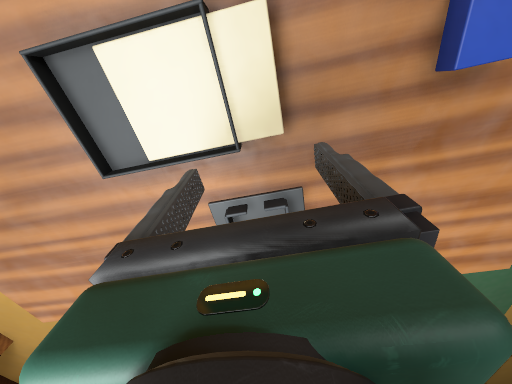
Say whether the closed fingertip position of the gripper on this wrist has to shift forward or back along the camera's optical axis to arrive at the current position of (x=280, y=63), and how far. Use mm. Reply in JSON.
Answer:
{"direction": "forward", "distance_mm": 19}

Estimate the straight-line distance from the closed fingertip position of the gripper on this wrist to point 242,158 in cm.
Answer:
7.6

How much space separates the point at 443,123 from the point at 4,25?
48.1cm

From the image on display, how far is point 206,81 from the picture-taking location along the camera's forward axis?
19.3 cm

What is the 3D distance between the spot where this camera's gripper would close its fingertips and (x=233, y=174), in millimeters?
88

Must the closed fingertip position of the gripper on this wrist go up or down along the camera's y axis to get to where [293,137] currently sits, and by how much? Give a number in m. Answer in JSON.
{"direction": "up", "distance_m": 0.045}

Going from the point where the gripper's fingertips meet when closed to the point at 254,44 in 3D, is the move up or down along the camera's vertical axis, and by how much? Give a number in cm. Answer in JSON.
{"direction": "up", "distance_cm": 11.3}

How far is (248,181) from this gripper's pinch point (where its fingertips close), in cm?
8.9

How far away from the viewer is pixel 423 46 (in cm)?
19.6

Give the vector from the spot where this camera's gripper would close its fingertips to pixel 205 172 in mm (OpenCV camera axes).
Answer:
(-69, -4, 82)

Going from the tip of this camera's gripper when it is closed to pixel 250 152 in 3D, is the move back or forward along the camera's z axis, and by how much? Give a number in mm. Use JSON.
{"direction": "forward", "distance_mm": 67}

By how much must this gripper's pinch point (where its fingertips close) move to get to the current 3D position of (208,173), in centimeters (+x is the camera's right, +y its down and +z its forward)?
(-6.5, -0.3, 8.2)

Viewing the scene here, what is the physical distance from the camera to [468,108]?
224 millimetres

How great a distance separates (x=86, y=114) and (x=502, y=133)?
49.8 centimetres

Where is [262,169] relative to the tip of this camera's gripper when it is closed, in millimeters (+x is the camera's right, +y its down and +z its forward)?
(9, -8, 79)

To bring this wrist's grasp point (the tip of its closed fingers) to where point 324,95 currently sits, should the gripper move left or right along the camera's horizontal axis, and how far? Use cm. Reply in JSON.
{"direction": "right", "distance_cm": 7.7}

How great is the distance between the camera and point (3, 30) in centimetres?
19.2

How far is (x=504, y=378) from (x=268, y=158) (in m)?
4.403

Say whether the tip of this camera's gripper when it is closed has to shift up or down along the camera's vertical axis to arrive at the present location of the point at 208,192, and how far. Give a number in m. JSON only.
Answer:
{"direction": "down", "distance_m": 0.023}

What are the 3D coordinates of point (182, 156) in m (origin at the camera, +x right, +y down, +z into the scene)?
(-0.094, -0.045, 0.246)
